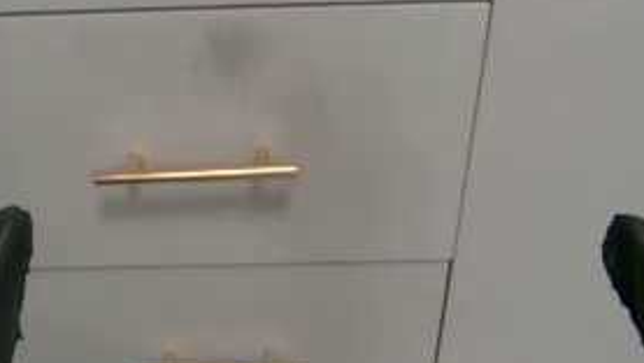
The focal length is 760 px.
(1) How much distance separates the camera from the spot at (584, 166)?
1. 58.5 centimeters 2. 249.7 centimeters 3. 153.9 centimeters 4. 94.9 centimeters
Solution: 1
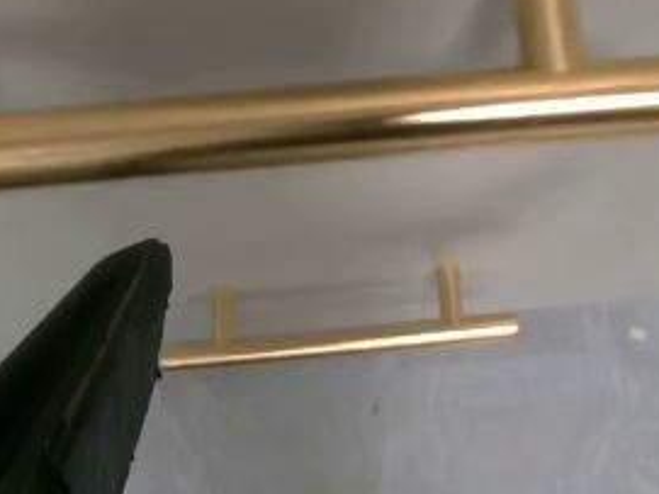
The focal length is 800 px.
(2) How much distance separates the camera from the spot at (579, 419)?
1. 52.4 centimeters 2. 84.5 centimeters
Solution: 1
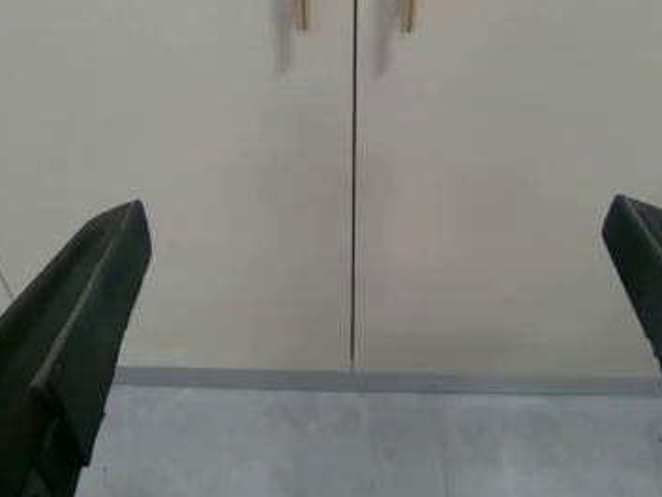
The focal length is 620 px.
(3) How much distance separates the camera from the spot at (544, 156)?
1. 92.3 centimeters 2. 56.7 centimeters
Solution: 2
